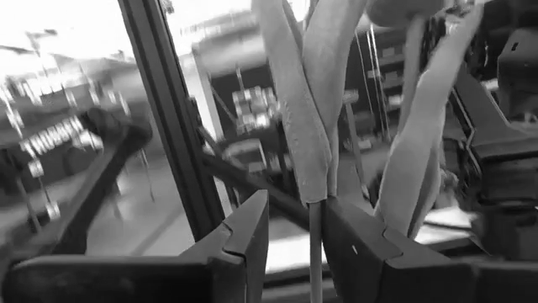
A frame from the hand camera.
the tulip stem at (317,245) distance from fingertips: 0.02 m
